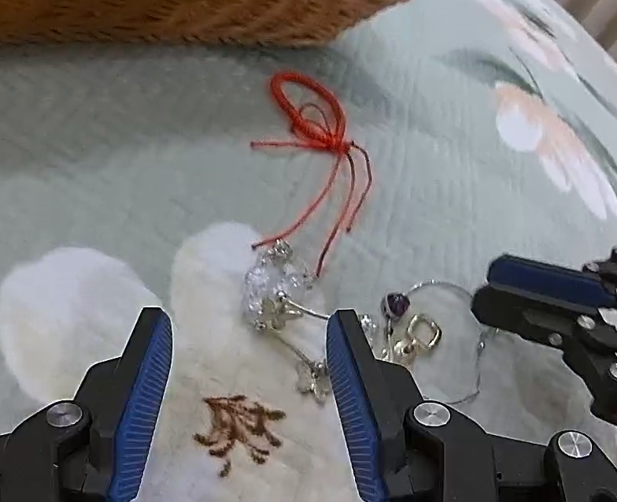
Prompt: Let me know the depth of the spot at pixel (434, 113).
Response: From the viewpoint of this photo, the spot at pixel (434, 113) is 30.1 centimeters away.

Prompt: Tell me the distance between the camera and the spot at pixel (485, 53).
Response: The spot at pixel (485, 53) has a depth from the camera of 43.4 centimeters.

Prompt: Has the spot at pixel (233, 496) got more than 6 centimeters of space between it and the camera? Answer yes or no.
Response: Yes

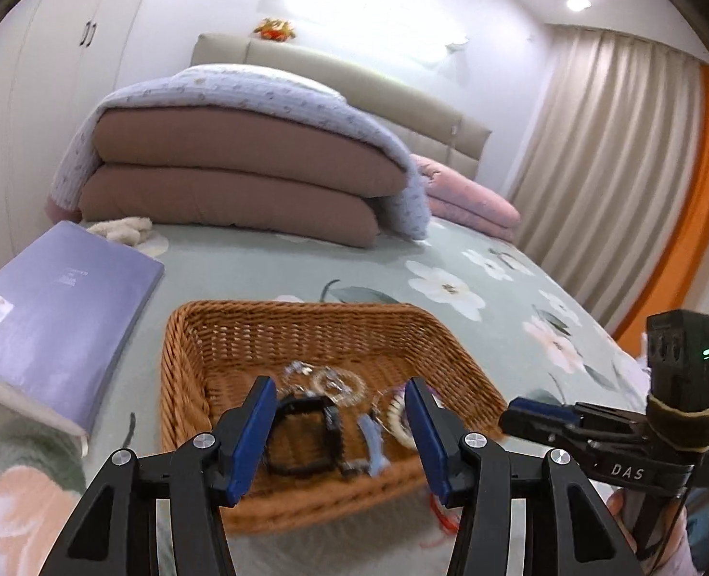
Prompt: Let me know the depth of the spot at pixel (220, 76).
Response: From the viewpoint of this photo, the spot at pixel (220, 76) is 38.2 centimeters away.

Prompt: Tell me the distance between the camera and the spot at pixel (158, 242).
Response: The spot at pixel (158, 242) has a depth from the camera of 39.6 centimeters.

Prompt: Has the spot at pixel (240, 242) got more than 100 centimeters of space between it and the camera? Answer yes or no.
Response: No

